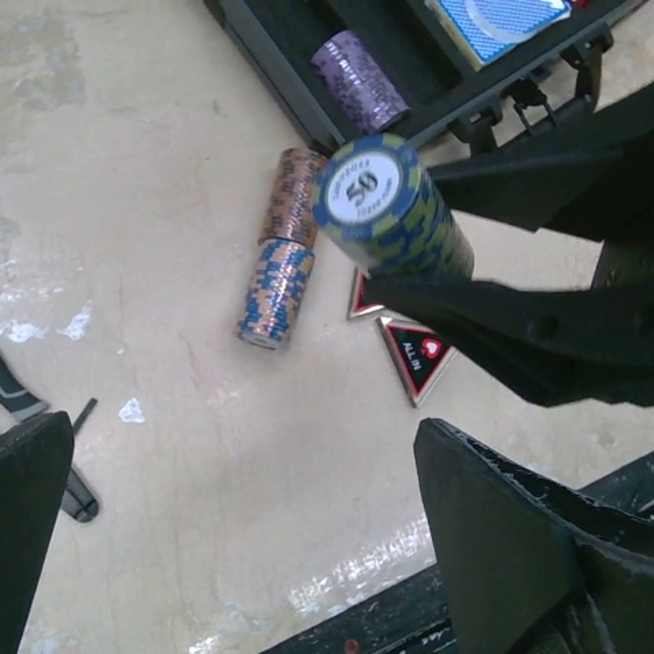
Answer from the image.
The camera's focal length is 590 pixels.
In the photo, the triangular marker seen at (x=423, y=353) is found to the right of the gripper.
